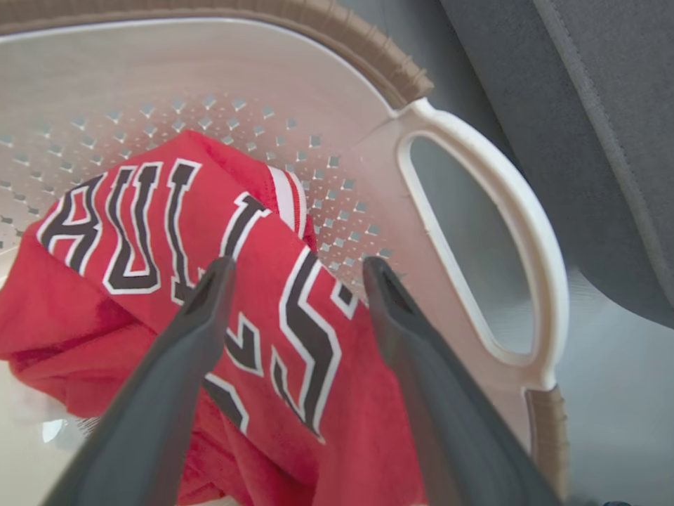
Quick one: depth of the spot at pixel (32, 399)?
Roughly 18.0 cm from the viewpoint.
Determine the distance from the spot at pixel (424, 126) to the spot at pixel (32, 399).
About 25.0 cm.
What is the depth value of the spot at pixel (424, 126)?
12.2 cm, roughly.
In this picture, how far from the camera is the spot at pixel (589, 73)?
Roughly 22.5 cm.
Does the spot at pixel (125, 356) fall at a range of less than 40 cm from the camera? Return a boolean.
true
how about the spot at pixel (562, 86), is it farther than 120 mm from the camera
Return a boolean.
true
